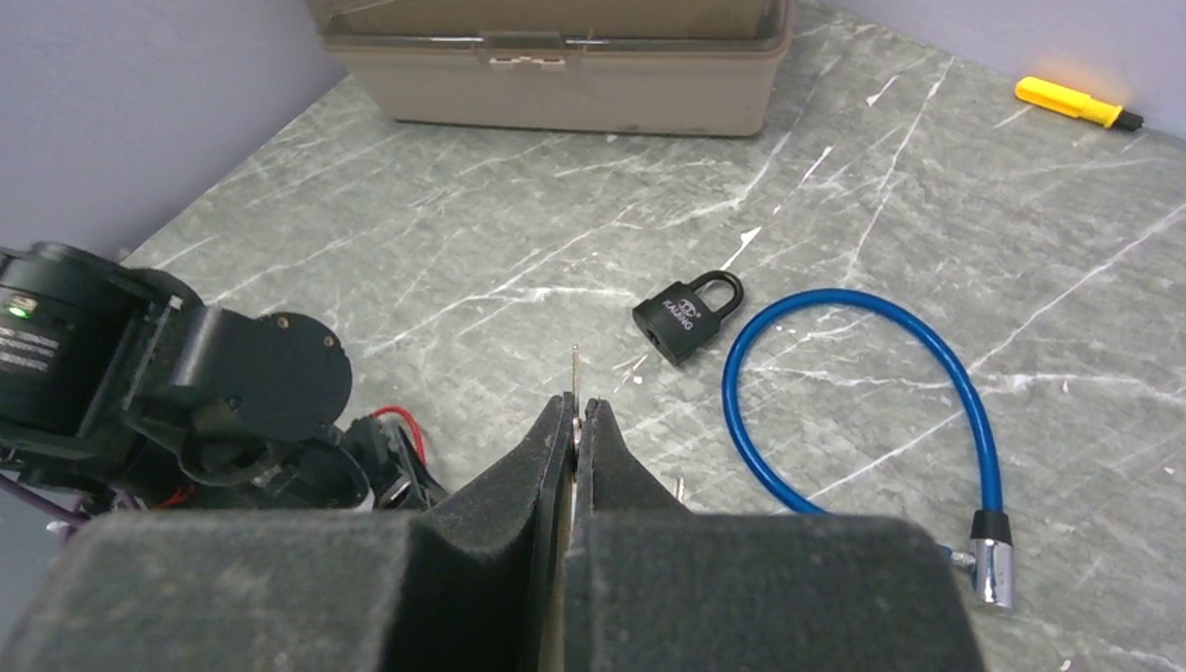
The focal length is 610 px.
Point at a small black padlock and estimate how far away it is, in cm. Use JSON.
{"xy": [677, 321], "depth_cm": 47.9}
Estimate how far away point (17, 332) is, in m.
0.237
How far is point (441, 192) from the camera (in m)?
0.607
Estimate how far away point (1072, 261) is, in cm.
48.1
